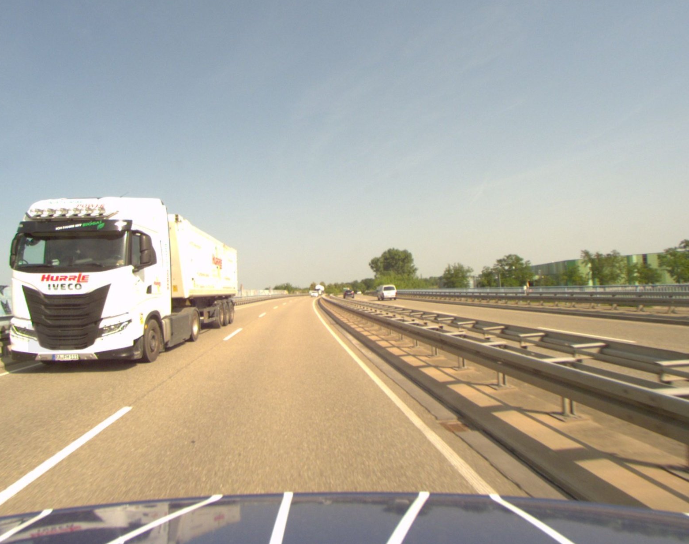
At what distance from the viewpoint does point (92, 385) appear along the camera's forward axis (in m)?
6.90

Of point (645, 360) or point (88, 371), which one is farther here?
point (645, 360)

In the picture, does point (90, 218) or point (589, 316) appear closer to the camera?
point (90, 218)

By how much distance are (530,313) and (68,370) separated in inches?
860

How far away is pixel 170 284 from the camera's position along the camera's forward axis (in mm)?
9977

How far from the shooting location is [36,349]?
7111 mm

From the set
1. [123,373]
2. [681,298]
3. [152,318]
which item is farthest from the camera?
[681,298]

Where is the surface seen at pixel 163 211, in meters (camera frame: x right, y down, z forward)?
(-4.68, -1.54, 9.75)

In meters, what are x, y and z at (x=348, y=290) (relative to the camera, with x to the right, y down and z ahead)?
(-0.12, 3.40, 71.00)

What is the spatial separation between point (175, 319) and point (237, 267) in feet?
31.5

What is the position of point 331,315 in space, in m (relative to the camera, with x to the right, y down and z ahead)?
(-1.01, 2.59, 23.81)

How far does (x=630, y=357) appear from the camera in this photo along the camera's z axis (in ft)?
33.3

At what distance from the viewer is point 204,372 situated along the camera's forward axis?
805 centimetres

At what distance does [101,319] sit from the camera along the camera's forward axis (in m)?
7.29

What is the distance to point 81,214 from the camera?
7.65 meters

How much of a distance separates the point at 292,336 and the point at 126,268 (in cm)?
722

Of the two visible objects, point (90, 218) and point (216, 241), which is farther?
point (216, 241)

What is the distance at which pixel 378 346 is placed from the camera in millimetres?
10974

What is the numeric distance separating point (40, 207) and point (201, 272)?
19.5ft

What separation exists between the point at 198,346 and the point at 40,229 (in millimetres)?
5691

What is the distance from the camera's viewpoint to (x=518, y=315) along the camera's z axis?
2197cm

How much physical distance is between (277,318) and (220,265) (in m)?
7.84

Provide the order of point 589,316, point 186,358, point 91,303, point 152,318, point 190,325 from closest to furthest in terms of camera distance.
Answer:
point 91,303
point 152,318
point 186,358
point 190,325
point 589,316
